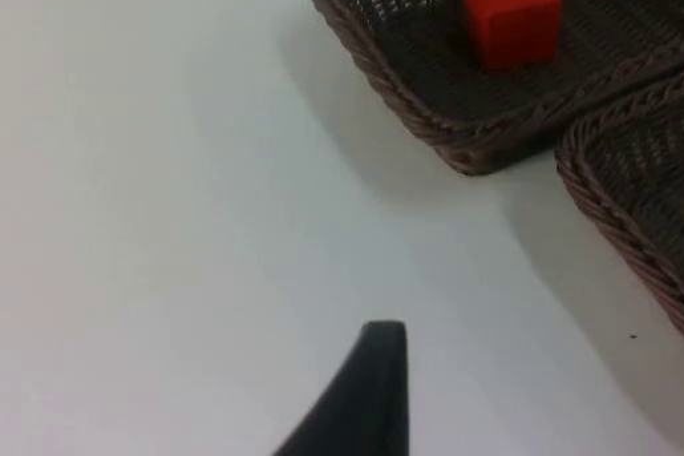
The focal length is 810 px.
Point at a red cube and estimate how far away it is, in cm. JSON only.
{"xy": [512, 0], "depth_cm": 50.7}
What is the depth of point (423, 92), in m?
0.53
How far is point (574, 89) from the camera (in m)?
0.46
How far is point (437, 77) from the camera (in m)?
0.54
